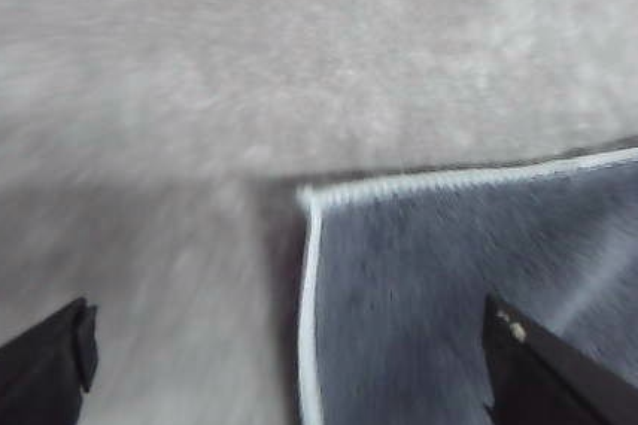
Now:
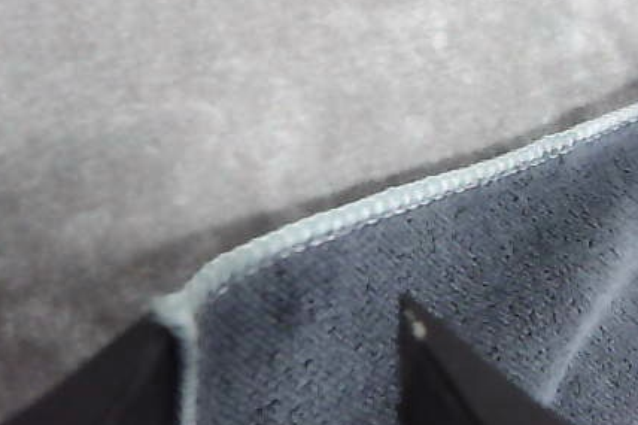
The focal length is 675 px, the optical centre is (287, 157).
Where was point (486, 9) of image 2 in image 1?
[516, 67]
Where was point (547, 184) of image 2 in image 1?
[555, 194]
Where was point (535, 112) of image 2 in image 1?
[548, 145]
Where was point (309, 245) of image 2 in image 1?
[395, 197]
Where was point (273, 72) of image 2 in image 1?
[372, 83]
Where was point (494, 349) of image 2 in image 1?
[510, 300]
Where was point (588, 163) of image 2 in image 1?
[586, 186]
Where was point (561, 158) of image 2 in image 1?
[567, 179]
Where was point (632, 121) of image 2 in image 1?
[621, 163]
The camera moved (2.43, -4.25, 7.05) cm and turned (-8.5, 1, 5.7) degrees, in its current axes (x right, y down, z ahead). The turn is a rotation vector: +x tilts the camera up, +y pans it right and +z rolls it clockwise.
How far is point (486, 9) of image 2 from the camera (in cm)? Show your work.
Match in image 1: (516, 67)
Lens distortion: small
Corrected for the turn = (516, 67) rotated by (8.5, -1, -5.7) degrees = (495, -59)
Shift in y = -59 − 9 = -68 px
Pixels from centre = -59 − 157 = -216 px
Depth = (focal length × move down − pixels from centre × move ahead) / shift = (675 × (-4.25) − (-216) × 7.05) / (-68) = (-2868.75 − (-1522.8)) / (-68) = -1345.95 / (-68) = 19.8 cm
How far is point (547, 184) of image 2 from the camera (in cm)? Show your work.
Match in image 1: (555, 194)
Lens distortion: small
Corrected for the turn = (555, 194) rotated by (8.5, -1, -5.7) degrees = (540, 68)
Shift in y = 68 − 184 = -116 px
Pixels from centre = 68 − 157 = -89 px
Depth = (focal length × move down − pixels from centre × move ahead) / shift = (675 × (-4.25) − (-89) × 7.05) / (-116) = (-2868.75 − (-627.45)) / (-116) = -2241.3 / (-116) = 19.3 cm
